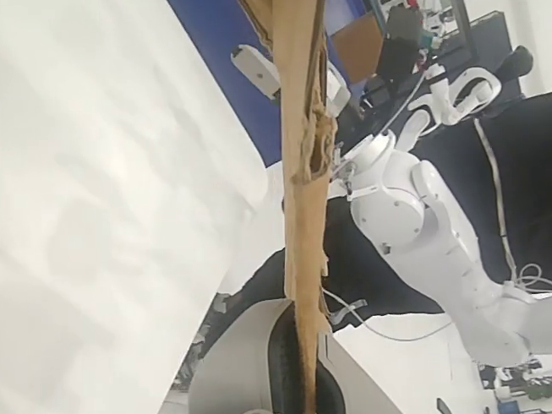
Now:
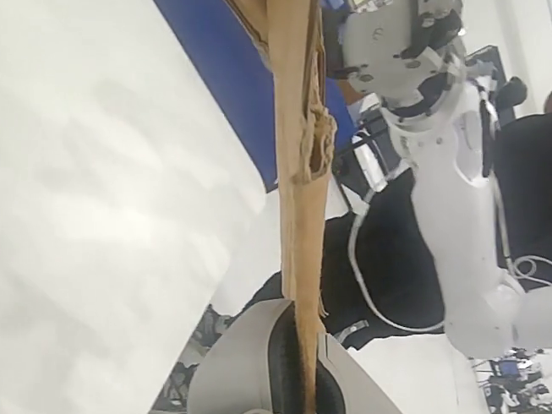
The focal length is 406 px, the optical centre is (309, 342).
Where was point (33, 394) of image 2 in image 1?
[35, 386]
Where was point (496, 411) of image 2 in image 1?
[489, 384]
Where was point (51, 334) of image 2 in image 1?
[52, 325]
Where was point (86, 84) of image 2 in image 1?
[82, 60]
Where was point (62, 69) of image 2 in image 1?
[56, 44]
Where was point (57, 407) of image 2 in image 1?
[60, 399]
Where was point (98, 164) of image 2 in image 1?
[95, 146]
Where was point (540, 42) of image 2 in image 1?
[550, 11]
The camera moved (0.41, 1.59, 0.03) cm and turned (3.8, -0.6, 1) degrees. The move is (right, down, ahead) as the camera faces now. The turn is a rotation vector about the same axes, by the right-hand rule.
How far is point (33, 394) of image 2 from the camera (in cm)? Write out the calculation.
Match in image 1: (35, 386)
Lens distortion: too large to triangulate
Depth by eye ≈ 26.2 cm
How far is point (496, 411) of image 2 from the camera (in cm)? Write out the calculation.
Match in image 1: (489, 384)
Lens distortion: small
With the camera's turn undone = (489, 384) rotated by (-3.8, 0.6, -1) degrees = (497, 408)
Disparity in y = 408 − 411 = -3 px, too small to triangulate
Depth by eye ≈ 548.5 cm
